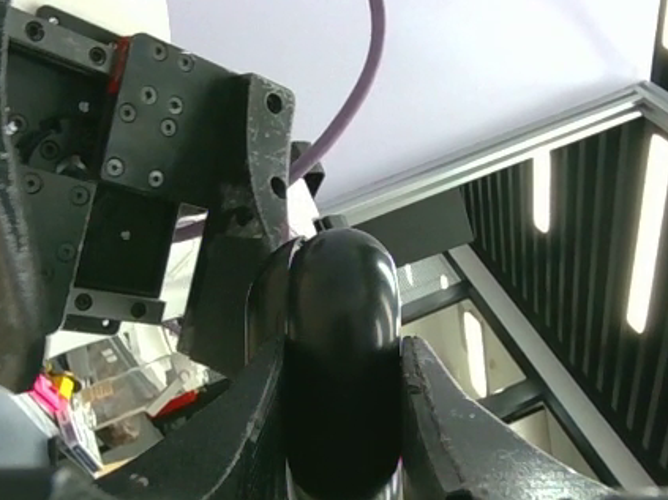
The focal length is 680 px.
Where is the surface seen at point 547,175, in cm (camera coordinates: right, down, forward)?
(121.4, -42.0, 386.3)

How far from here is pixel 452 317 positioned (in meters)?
4.781

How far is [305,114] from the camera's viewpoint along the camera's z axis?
0.803m

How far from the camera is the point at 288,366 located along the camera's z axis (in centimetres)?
13.2

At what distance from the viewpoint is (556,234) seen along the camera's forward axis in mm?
4009

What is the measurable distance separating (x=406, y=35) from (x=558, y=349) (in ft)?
13.419

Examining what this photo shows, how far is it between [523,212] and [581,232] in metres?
0.582

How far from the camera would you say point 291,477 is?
13.1 cm

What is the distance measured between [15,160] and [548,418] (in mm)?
4620

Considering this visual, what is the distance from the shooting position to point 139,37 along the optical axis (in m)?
0.222

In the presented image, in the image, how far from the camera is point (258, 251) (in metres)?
0.210

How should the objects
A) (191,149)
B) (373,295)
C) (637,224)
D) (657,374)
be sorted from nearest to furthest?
(373,295) < (191,149) < (637,224) < (657,374)

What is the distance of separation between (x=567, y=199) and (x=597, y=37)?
10.058 ft

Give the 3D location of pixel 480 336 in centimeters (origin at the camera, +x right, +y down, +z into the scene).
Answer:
(102.6, 60.7, 473.1)

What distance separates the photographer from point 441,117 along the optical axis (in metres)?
0.860

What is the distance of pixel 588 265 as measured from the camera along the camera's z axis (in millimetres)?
3799

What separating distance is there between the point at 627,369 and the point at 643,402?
0.728 ft

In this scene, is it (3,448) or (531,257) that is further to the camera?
(531,257)

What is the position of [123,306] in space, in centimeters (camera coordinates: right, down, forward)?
(-7.1, 1.9, 23.3)

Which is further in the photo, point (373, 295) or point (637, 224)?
point (637, 224)

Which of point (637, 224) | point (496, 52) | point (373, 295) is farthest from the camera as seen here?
point (637, 224)

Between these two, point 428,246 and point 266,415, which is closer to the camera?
point 266,415

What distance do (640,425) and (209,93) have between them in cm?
430.9
